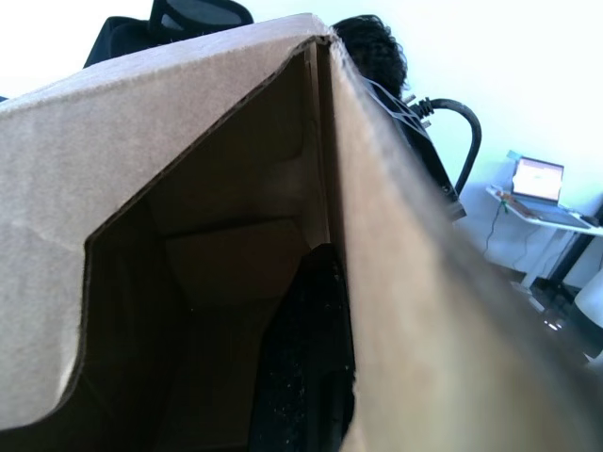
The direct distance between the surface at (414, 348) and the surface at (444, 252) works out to 1.9 cm.
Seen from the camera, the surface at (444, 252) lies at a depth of 5.4 cm.
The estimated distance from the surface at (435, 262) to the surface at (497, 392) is 1.8 cm.
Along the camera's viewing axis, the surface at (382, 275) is 7.8 cm out.
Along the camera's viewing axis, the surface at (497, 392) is 4.4 cm out.
